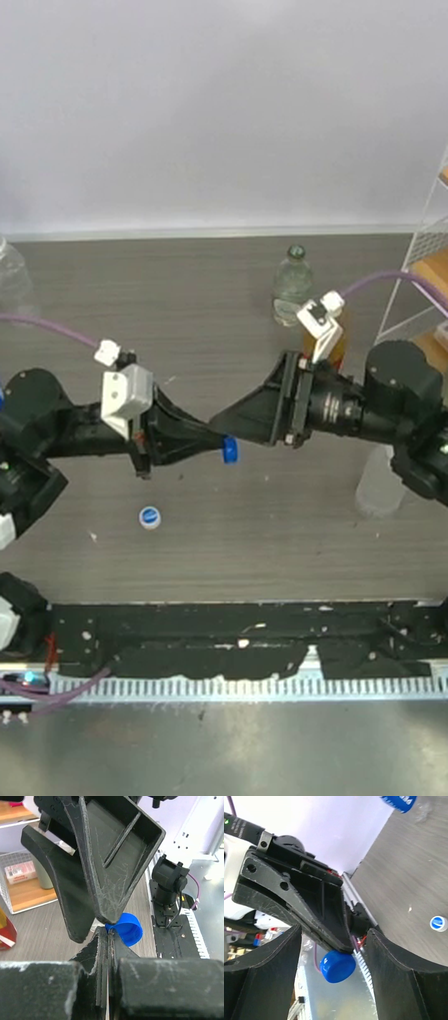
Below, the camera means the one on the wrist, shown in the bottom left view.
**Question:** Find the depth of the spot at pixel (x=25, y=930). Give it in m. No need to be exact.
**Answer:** The depth is 0.48 metres.

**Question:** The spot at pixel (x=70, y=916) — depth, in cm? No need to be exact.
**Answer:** Close to 16 centimetres.

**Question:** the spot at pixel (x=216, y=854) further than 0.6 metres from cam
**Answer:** yes

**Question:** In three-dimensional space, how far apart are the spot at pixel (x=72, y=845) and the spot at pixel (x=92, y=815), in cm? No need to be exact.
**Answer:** About 6 centimetres.

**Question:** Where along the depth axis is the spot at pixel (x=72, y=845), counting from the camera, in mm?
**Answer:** About 182 millimetres.

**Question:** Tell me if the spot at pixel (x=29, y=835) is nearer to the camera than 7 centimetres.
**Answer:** no

